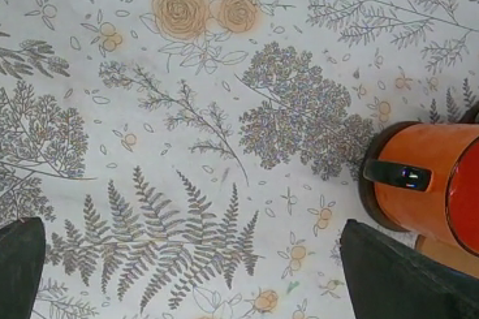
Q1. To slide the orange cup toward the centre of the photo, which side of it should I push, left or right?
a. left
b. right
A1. b

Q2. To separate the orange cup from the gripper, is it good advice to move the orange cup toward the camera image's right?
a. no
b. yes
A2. b

